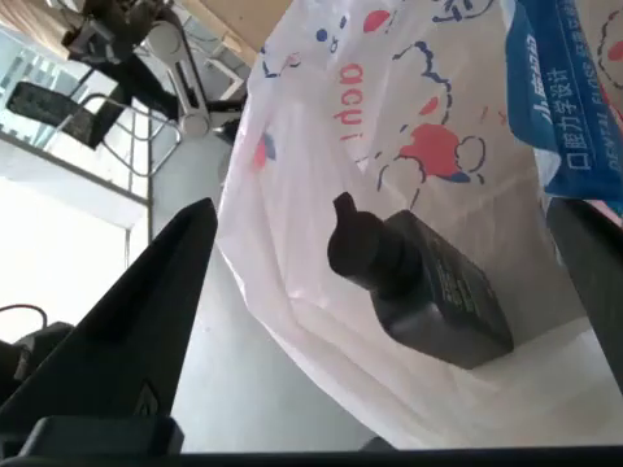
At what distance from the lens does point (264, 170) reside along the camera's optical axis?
203 millimetres

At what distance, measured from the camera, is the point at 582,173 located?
145 mm

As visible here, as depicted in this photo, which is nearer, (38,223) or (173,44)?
(173,44)

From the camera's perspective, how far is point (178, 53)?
139.7cm

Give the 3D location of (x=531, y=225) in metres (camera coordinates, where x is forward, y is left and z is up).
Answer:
(0.268, -0.144, 0.006)

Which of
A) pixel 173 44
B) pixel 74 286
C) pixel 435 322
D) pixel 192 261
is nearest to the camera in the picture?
pixel 192 261

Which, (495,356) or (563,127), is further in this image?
(495,356)

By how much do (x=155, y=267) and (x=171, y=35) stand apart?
1.44 metres

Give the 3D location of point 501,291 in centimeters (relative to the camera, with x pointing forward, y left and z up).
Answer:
(26.4, -12.1, -3.7)

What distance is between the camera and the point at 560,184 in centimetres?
14.6

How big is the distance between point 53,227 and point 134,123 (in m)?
1.05

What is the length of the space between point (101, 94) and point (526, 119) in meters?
3.11

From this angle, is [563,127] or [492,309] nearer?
[563,127]

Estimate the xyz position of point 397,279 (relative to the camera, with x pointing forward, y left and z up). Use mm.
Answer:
(195, -40, -21)

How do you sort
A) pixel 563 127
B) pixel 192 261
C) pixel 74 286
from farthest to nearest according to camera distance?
1. pixel 74 286
2. pixel 563 127
3. pixel 192 261

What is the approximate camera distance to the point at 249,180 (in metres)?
0.20

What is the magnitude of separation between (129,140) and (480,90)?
126.81 inches

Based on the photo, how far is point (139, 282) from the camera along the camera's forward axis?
90mm

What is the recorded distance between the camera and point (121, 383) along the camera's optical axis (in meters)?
0.08

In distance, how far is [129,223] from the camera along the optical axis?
2.76 m

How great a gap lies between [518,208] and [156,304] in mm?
258

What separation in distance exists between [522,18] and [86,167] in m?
3.03

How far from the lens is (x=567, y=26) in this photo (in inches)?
6.39
